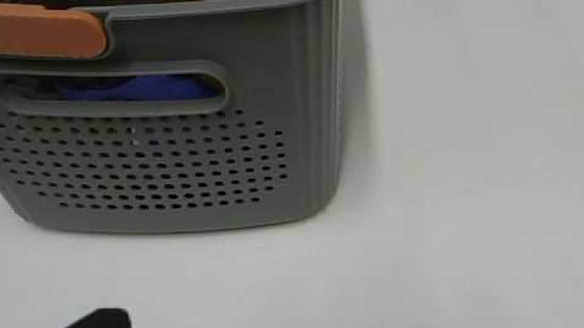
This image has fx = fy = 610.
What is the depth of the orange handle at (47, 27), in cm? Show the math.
True size: about 2.4 cm
Endpoints: (46, 57), (48, 10)
Apparent size = sqrt((48 - 46)^2 + (57 - 10)^2) = 47 px
Depth = focal length * true size / apparent size = 610 * 2.4 / 47 = 31.1 cm
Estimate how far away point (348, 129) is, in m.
0.522
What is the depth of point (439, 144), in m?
0.515
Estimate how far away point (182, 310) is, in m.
0.402
